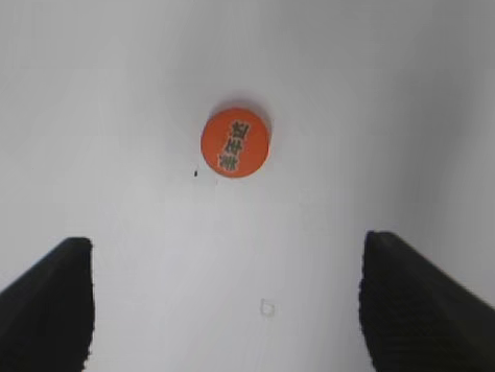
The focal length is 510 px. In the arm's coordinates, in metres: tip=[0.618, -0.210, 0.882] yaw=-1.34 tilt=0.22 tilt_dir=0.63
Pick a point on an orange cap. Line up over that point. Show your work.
Orange cap: at (235, 136)
Spot straight below the gripper: (243, 179)
Gap right in the image ~ -0.004 m
Gap up in the image ~ 0.017 m
Image right, in the arm's axes = (cos(yaw), sin(yaw)) = (cos(-1.34), sin(-1.34)) = (0.229, -0.973)
Image up, in the arm's axes = (-sin(yaw), cos(yaw)) = (0.973, 0.229)
Move = gap right * image right + gap up * image up = -0.004 * (0.229, -0.973) + 0.017 * (0.973, 0.229) = (0.016, 0.008) m
New position = tip + move = (0.618, -0.210) + (0.016, 0.008) = (0.634, -0.202) m
Distance to move = sqrt(0.016**2 + 0.008**2) = 0.018 m
Lined up already (within 0.02 m)? 0.018 < 0.02, so yes
